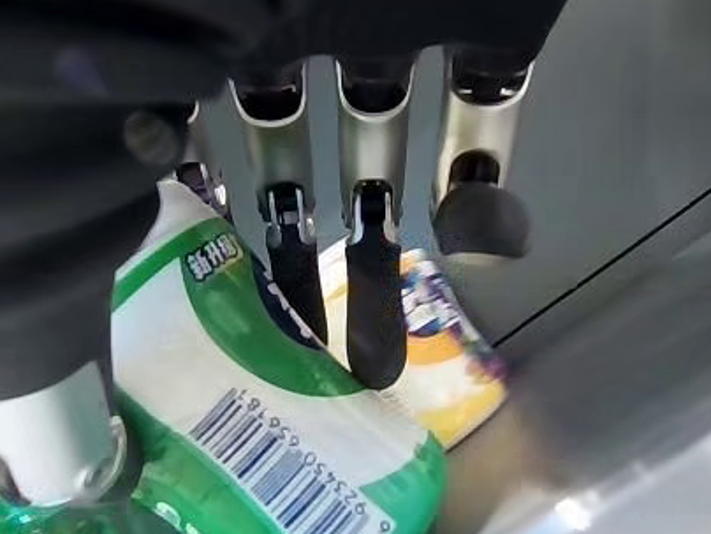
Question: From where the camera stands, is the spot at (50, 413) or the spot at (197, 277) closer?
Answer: the spot at (50, 413)

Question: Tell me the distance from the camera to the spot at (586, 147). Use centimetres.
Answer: 34.3 centimetres

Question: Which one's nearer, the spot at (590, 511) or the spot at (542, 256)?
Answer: the spot at (590, 511)

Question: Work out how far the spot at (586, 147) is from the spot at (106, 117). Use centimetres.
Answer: 33.3 centimetres

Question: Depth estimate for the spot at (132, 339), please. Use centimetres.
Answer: 11.4 centimetres

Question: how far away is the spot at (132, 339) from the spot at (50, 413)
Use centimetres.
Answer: 3.0 centimetres

